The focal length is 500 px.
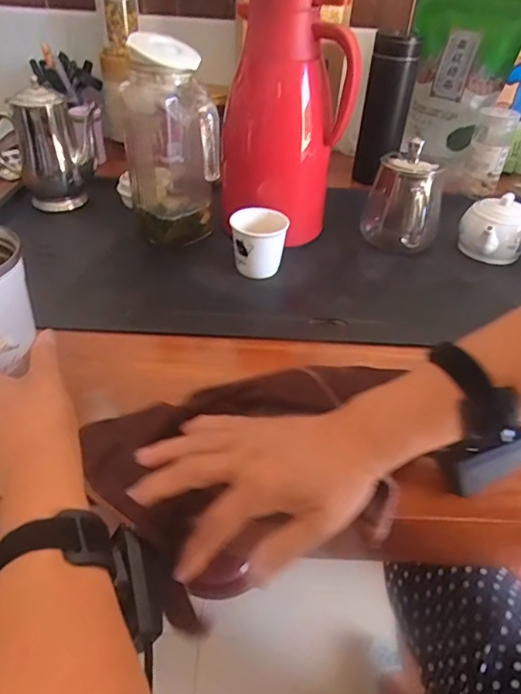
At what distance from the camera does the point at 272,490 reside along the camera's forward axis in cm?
30.9

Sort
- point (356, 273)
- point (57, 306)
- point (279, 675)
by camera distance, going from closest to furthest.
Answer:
point (57, 306) < point (356, 273) < point (279, 675)

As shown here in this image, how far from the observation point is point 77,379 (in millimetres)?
406

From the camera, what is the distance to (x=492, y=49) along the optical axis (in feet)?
1.88

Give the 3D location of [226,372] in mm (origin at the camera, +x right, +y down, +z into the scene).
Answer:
(-30, 23, 435)

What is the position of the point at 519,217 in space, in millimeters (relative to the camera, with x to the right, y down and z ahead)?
(293, -146, 560)

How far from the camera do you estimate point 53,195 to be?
25.79 inches

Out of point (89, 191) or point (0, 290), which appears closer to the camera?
point (0, 290)

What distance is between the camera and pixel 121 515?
0.31 metres

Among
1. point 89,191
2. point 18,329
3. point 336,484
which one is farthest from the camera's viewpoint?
point 89,191

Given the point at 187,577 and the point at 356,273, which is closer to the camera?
the point at 187,577

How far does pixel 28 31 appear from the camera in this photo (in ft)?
2.31

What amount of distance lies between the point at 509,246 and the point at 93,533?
20.62 inches

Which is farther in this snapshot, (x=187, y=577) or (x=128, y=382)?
(x=128, y=382)

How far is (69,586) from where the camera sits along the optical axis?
0.724 feet

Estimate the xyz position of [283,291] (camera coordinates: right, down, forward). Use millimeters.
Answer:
(25, -61, 549)

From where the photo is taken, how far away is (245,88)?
1.761ft

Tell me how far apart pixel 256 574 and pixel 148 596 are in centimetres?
6.3

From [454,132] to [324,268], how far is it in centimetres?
28.1

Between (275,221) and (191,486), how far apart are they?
32.0 cm

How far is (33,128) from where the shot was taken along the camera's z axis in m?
0.62

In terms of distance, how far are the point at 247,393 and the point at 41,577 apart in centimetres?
20.5

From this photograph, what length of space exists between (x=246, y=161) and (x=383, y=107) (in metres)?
0.21
